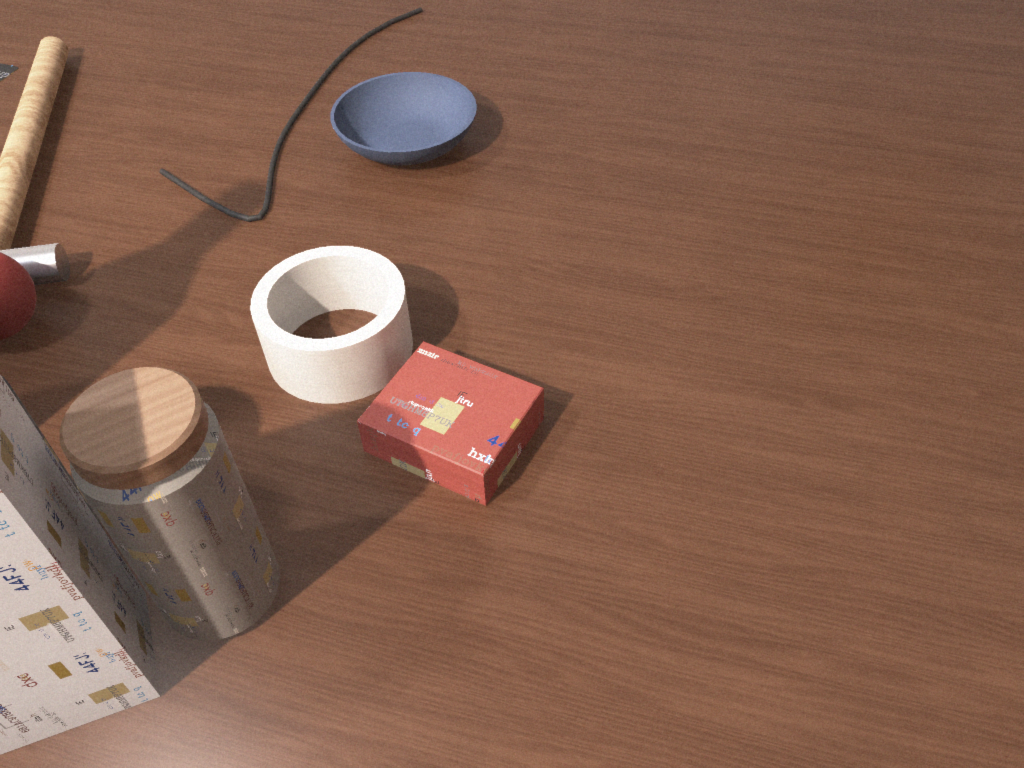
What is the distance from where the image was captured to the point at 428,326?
2.021 ft

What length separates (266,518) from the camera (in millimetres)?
517

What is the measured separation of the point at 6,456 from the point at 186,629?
15.7cm

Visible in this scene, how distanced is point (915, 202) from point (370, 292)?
416 mm

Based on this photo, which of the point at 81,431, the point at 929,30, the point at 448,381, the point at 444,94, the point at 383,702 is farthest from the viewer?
the point at 929,30

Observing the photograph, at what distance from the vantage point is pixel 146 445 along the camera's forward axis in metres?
0.365

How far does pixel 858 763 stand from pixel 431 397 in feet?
0.948

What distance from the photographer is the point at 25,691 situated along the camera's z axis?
40.4 cm

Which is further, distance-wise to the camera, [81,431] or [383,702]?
[383,702]

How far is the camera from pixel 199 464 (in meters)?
0.381

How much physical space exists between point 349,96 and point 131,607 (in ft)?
1.544

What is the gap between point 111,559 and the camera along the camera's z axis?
0.437 meters

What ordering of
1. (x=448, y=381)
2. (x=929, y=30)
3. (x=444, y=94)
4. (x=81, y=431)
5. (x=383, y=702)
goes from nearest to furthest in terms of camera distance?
(x=81, y=431) → (x=383, y=702) → (x=448, y=381) → (x=444, y=94) → (x=929, y=30)

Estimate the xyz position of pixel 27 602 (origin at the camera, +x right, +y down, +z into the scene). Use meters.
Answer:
(-0.193, 0.087, 0.363)

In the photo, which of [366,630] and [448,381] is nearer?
[366,630]

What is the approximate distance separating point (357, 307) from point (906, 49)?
0.577 meters

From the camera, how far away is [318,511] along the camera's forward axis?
0.519 meters

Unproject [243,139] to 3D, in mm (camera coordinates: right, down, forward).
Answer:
(-227, -207, 771)

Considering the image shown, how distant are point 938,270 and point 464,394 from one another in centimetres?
35.5

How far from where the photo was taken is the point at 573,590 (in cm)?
48.1

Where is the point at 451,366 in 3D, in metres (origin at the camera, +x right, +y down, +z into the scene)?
(-0.036, -0.011, 0.549)

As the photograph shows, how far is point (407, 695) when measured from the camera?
446 mm

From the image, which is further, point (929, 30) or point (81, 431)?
point (929, 30)
